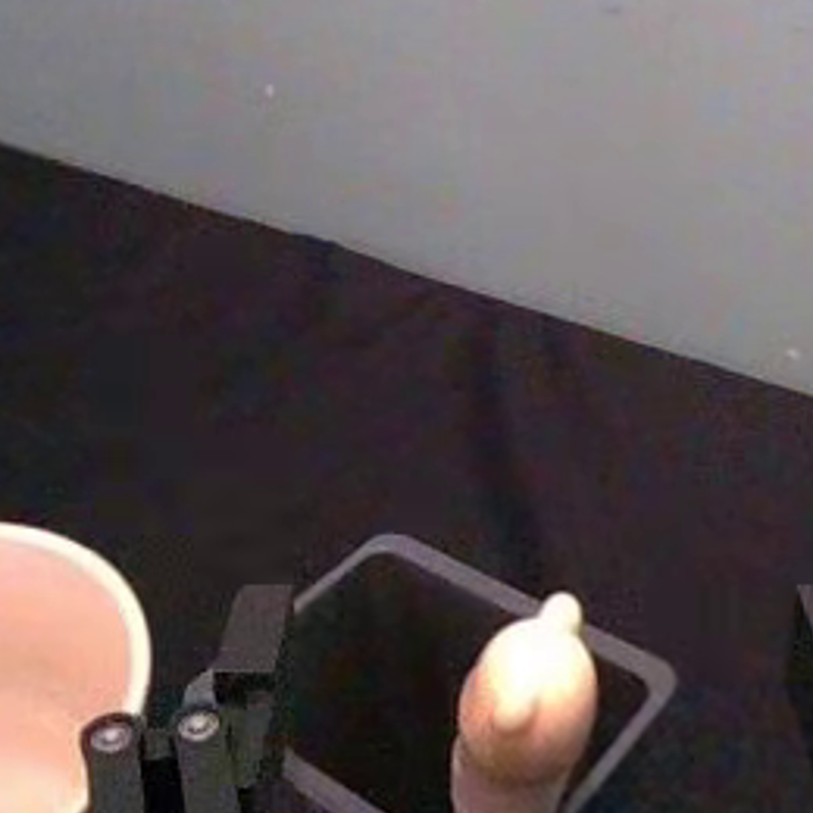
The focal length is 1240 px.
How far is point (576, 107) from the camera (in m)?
0.511
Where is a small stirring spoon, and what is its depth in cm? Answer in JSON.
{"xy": [523, 717], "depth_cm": 14.8}
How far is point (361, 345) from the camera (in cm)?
52.9
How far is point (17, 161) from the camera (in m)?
0.759
